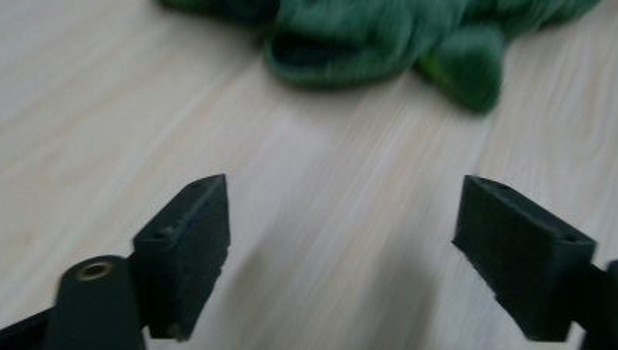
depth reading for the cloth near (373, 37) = 14.4 centimeters
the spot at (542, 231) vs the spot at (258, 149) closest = the spot at (542, 231)
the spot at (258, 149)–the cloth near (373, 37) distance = 7.0 centimeters
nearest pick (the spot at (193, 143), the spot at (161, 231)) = the spot at (161, 231)
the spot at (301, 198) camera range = 12.9 centimeters
